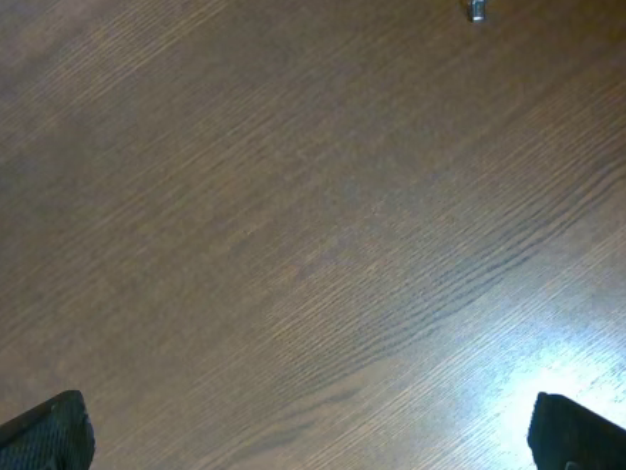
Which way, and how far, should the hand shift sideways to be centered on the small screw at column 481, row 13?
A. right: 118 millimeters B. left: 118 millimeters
A
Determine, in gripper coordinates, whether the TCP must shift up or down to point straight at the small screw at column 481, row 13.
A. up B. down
A
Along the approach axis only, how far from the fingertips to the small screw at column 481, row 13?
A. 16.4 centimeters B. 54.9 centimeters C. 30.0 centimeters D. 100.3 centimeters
C
